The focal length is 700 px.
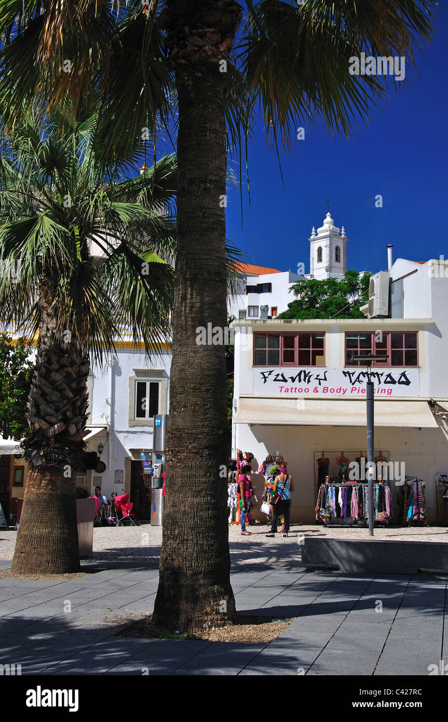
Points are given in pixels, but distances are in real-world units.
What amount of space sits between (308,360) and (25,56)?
1569 cm

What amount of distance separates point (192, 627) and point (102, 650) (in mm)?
863

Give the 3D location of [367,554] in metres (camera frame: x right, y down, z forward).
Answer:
(2.04, 2.76, 10.04)

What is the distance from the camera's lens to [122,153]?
8.46 meters

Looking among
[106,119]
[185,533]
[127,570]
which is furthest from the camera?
[127,570]

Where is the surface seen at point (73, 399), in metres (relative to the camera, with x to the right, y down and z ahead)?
(-2.31, 0.59, 10.83)

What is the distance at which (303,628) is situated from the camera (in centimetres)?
639

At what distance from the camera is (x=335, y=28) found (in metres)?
7.01

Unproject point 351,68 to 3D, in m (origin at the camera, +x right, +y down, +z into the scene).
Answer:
(1.29, -2.96, 7.12)

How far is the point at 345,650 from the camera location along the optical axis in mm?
5621

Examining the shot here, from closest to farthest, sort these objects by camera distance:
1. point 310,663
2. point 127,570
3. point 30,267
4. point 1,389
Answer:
point 310,663
point 30,267
point 127,570
point 1,389

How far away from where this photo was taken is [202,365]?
6.53m

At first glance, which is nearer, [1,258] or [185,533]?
[185,533]

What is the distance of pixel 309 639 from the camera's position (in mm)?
5957

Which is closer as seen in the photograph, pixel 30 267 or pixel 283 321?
pixel 30 267

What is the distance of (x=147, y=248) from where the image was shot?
1063 centimetres

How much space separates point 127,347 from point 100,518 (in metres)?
6.28

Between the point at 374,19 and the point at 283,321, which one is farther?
the point at 283,321

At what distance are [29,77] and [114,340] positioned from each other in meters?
19.2

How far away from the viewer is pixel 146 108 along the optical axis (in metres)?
7.31

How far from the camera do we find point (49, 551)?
10.5 metres

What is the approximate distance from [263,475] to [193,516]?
47.7 ft

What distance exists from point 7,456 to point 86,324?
15.8 metres
